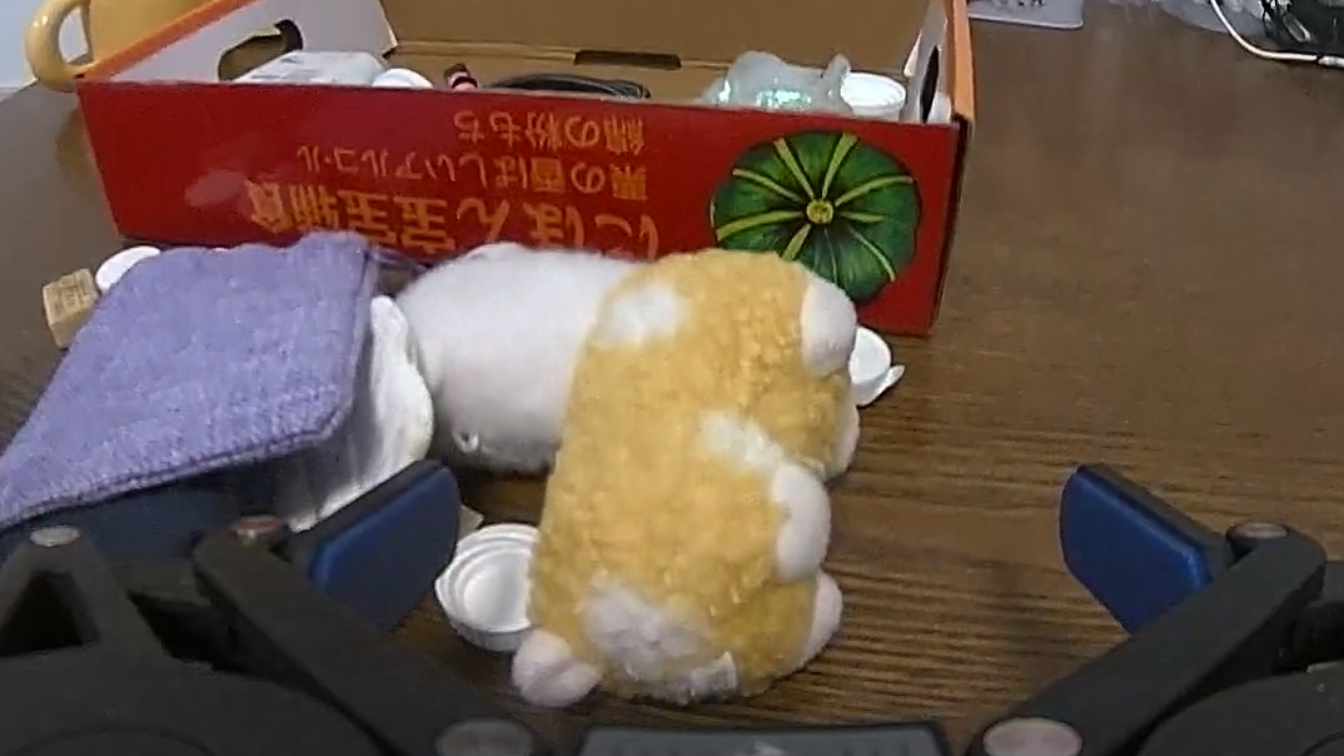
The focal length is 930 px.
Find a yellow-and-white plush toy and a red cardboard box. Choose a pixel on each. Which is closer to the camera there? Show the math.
Yellow-and-white plush toy: at (681, 582), depth ≈ 14.2 cm
Red cardboard box: at (208, 158), depth ≈ 28.4 cm
Comparison: 14.2 < 28.4
Closer: yellow-and-white plush toy
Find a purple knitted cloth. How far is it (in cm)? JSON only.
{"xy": [208, 362], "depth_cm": 17.2}
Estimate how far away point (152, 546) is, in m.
0.13
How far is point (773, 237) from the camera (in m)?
0.26
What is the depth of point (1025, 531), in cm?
21.0
